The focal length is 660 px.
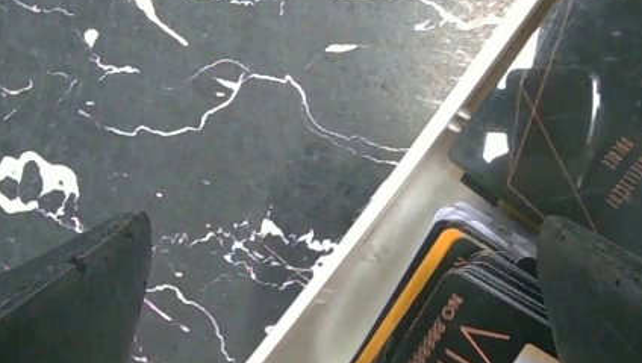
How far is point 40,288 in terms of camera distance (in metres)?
0.102

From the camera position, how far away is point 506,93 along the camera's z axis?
0.154 meters

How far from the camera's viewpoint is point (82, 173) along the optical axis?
9.89 inches

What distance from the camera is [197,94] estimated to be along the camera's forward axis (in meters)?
0.234

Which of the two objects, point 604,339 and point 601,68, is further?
point 601,68

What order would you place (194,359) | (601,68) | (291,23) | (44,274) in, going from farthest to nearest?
(194,359), (291,23), (601,68), (44,274)

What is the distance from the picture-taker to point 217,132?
0.768 ft

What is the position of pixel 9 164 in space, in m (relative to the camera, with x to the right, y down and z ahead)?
(-0.121, -0.007, 0.260)

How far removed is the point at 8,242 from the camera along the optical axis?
0.867ft

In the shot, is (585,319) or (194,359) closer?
(585,319)

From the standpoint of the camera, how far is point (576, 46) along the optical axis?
15.0 cm

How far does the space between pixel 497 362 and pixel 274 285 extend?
0.106 meters

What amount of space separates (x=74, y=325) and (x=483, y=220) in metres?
0.095

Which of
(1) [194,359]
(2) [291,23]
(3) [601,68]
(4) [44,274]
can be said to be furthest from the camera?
(1) [194,359]

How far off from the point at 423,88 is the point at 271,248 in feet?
0.253

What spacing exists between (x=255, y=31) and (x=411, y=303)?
11.7 centimetres

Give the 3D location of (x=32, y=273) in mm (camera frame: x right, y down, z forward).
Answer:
(-46, 15, 108)

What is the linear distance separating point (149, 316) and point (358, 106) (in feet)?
0.369

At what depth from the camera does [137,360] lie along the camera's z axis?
0.254 m

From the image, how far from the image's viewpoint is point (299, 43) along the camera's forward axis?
0.222 meters

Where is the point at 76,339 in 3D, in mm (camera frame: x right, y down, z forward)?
(-41, 27, 114)

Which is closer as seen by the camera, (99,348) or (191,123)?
(99,348)

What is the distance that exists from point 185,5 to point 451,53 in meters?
0.096
